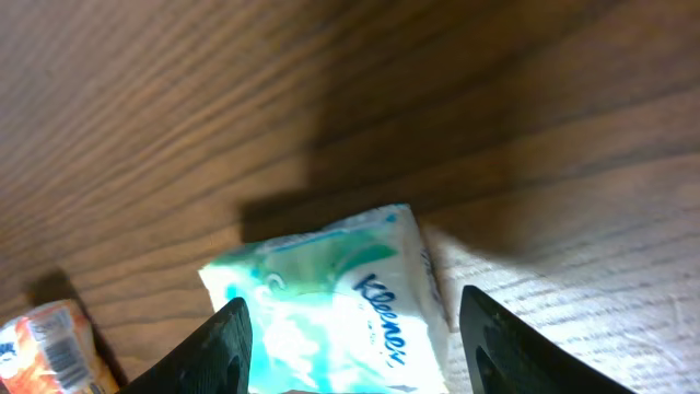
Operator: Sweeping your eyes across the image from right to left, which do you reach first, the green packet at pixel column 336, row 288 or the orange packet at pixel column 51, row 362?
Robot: the green packet
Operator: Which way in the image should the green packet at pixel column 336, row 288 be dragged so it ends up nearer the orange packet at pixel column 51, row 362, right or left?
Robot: left
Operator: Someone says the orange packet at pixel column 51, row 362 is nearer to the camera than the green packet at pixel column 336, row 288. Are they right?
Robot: no
